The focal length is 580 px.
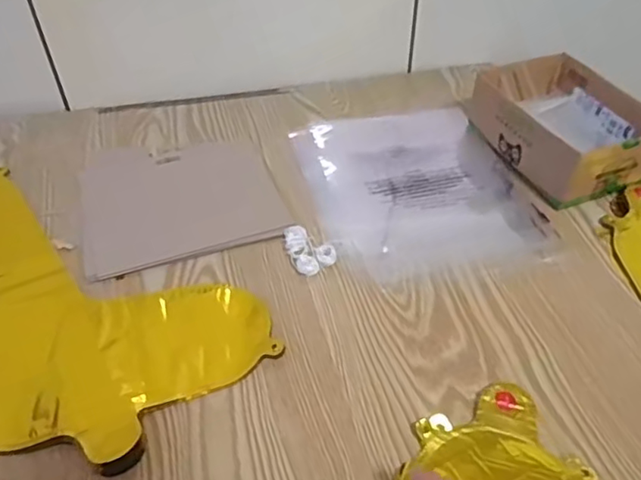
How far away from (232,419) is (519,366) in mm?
231

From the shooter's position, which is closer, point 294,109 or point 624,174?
point 624,174

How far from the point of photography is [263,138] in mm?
697

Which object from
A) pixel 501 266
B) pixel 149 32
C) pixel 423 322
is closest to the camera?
pixel 423 322

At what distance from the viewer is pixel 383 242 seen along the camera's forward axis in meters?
0.569

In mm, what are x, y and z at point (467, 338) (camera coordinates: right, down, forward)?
(124, 83, 486)

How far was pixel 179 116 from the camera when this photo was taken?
747 mm

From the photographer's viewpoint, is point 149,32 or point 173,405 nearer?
point 173,405

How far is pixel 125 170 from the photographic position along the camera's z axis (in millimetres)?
659

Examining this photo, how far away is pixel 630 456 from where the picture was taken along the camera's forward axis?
1.345 ft

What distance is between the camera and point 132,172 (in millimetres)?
657

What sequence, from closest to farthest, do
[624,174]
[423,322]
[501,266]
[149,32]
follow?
[423,322]
[501,266]
[624,174]
[149,32]

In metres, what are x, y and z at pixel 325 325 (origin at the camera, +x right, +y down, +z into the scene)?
(0.004, 0.074, 0.496)

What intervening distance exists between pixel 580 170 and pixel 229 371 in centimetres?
38.6

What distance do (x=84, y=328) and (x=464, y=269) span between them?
34.2cm

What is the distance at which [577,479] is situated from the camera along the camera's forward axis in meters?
0.395

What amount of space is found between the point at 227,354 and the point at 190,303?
0.216 ft

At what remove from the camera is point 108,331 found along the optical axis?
0.487 meters

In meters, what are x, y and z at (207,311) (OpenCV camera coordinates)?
(-0.098, 0.062, 0.503)

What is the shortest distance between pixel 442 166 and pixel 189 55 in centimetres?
35.1

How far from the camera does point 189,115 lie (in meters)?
0.746

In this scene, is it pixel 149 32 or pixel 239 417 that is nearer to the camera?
pixel 239 417

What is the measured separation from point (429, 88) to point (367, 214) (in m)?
0.289
